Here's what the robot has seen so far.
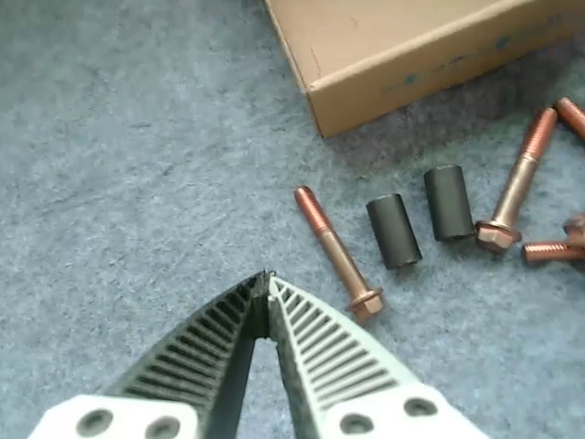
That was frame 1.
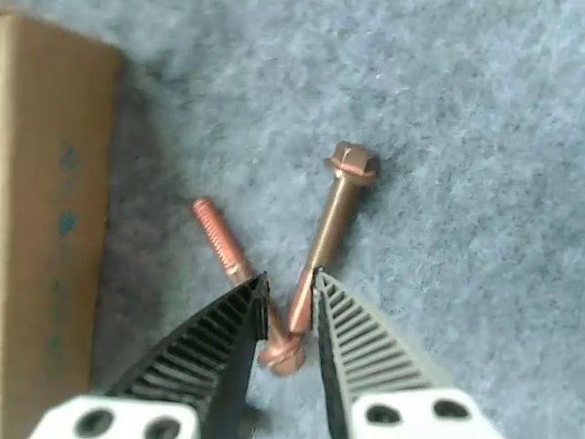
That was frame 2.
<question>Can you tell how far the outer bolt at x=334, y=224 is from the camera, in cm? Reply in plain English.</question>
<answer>The distance from the camera to the outer bolt at x=334, y=224 is 14.8 centimetres.</answer>
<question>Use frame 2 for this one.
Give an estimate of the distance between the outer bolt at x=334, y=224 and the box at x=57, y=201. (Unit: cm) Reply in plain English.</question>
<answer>Measured point to point, the outer bolt at x=334, y=224 and the box at x=57, y=201 are 9.3 centimetres apart.</answer>
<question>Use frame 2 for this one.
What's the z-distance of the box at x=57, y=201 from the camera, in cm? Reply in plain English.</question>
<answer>Along the camera's viewing axis, the box at x=57, y=201 is 13.4 centimetres out.</answer>
